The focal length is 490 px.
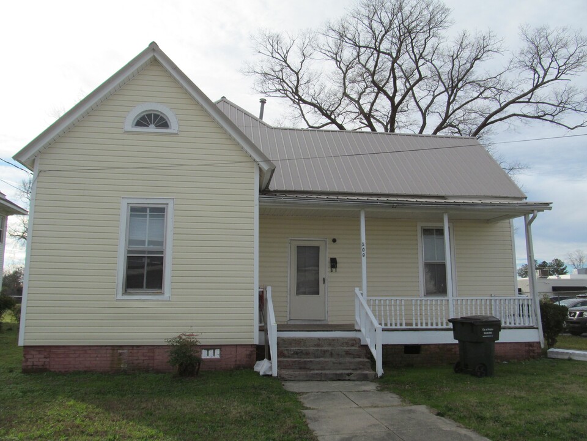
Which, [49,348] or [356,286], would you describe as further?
[356,286]

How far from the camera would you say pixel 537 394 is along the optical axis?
7.68m

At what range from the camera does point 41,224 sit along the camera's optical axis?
362 inches

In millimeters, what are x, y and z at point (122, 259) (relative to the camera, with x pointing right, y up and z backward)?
(-3272, -743, -9344)

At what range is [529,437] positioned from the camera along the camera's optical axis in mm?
5664

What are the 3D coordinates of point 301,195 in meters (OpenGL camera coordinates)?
(0.19, 0.57, -11.02)

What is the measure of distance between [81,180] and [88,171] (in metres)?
0.22

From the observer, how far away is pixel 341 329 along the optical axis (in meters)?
10.4

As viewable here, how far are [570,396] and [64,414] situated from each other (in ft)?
23.8

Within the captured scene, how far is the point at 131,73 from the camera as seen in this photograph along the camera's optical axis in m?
9.79

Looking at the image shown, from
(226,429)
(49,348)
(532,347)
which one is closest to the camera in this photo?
(226,429)

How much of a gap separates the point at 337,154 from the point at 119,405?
9074 millimetres

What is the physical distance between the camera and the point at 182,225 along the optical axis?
9570 mm

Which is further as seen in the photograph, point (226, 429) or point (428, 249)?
point (428, 249)

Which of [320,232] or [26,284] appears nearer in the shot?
[26,284]

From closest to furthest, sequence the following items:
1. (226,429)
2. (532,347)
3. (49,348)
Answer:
(226,429)
(49,348)
(532,347)

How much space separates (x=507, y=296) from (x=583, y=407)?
5115 millimetres

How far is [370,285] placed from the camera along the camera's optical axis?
470 inches

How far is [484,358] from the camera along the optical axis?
30.3 feet

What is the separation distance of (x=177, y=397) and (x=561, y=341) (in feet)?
43.4

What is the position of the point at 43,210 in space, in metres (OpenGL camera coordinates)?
(-4.73, 0.19, -9.23)

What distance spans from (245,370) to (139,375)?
1903 millimetres

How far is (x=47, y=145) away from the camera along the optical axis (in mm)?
9445
